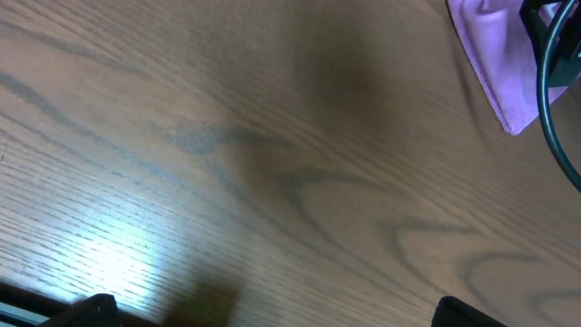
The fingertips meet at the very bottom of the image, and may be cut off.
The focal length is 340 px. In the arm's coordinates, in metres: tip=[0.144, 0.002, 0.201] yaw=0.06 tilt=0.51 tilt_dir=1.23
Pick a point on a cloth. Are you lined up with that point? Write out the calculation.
Cloth: pixel (486, 19)
Where the gripper would land: (219, 231)
Error right in the picture ≈ 0.258 m
Error up in the picture ≈ 0.207 m
Picture right, in the arm's axes = (cos(yaw), sin(yaw)) = (cos(0.06), sin(0.06)) = (0.998, 0.060)
Picture up, in the arm's axes = (-sin(yaw), cos(yaw)) = (-0.060, 0.998)
Move = error right * picture right + error up * picture up = 0.258 * (0.998, 0.060) + 0.207 * (-0.060, 0.998) = (0.245, 0.222) m
Goal = tip + move = (0.144, 0.002) + (0.245, 0.222) = (0.389, 0.224) m
Distance to move = sqrt(0.245^2 + 0.222^2) = 0.331 m
Lined up (within 0.02 m)? 0.331 >= 0.02, so no
